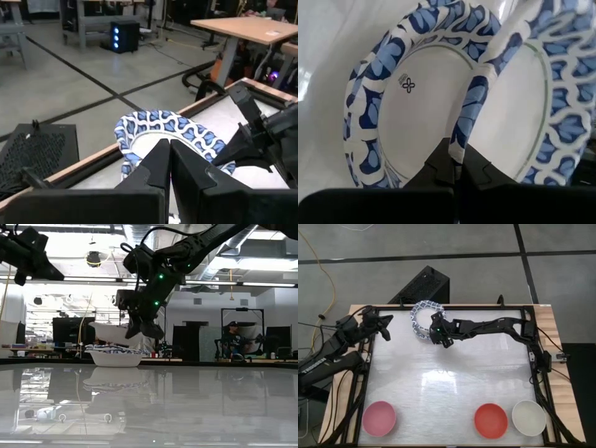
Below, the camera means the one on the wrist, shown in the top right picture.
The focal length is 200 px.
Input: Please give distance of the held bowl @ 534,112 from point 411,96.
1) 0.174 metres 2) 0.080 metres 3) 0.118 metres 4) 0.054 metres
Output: 3
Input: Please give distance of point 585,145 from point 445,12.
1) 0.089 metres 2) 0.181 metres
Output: 2
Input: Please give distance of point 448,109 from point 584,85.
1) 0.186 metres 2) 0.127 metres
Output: 2
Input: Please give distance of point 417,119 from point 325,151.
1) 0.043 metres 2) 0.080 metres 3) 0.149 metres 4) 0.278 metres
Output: 2
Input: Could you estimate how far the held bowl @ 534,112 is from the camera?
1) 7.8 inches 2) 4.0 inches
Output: 1
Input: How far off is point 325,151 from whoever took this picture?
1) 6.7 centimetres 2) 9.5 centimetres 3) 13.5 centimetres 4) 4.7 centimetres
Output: 3
